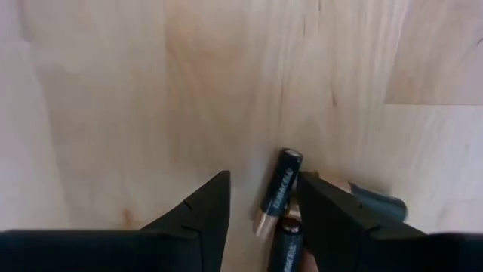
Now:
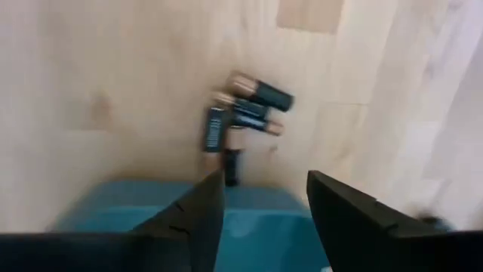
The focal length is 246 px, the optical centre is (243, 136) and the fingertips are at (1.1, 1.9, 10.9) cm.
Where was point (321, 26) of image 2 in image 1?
[456, 98]
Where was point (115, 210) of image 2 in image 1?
out of view
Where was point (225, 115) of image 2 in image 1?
[299, 236]
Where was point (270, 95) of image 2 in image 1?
[375, 207]
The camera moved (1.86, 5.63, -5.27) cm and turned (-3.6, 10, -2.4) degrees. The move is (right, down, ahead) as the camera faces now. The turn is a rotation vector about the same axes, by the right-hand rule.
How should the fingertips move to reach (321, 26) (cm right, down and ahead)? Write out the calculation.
Same point in image 1: (456, 98)
Lens distortion: small
Corrected for the turn = (456, 98) rotated by (3.6, -10, 2.4) degrees = (393, 95)
Disparity in x = 393 - 321 = 72 px
Pixels from centre = 393 - 243 = 150 px
Depth = (focal length * move right - pixels from centre * move ahead) / disparity = (246 * 1.86 - 150 * (-5.27)) / 72 = (457.56 - (-790.5)) / 72 = 1248.06 / 72 = 17.3 cm
Right of the camera = (x - centre x) * depth / focal length = (321 - 243) * 17.3 / 246 = 5.5 cm
Down from the camera = (y - centre y) * depth / focal length = (26 - 136) * 17.3 / 246 = -7.7 cm
Offset = (right, down, depth) - fingertips = (5.5, -7.7, 17.3) - (1.1, 1.9, 10.9) = (4.4, -9.6, 6.4) cm
Is that point where the fingertips would close? no
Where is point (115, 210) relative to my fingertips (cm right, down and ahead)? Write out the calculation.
Same point in image 1: out of view, so can't triangulate
Depth by eye ≈ 14.0 cm
Right of the camera = (x - centre x) * depth / focal length = (115 - 243) * 14.0 / 246 = -7.3 cm
Down from the camera = (y - centre y) * depth / focal length = (210 - 136) * 14.0 / 246 = 4.2 cm
Offset = (right, down, depth) - fingertips = (-7.3, 4.2, 14.0) - (1.1, 1.9, 10.9) = (-8.4, 2.3, 3.1) cm
Is that point where the fingertips would close? no
